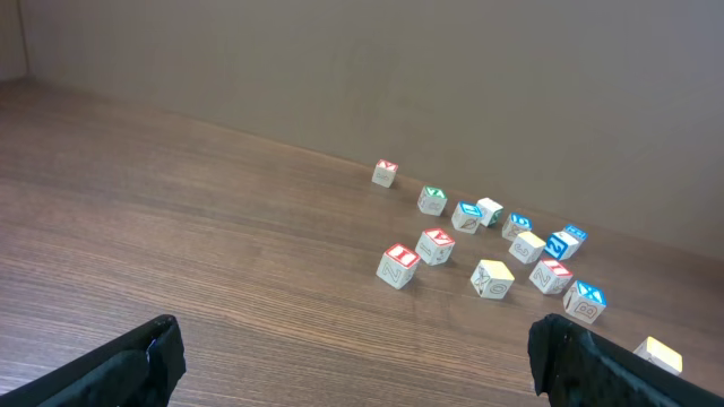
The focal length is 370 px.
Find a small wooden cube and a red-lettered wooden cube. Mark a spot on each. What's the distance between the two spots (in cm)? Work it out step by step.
Small wooden cube: at (491, 278), depth ≈ 39.0 cm
Red-lettered wooden cube: at (401, 259), depth ≈ 37.3 cm
Difference across the image ≈ 10.1 cm
Depth difference = 39.0 - 37.3 = 1.7 cm
Distance = √(difference across the image² + depth difference²) = √(10.1² + 1.7²) = 10.2 cm
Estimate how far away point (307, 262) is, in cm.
37.3
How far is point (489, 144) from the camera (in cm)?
60.1
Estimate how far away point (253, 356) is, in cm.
26.7
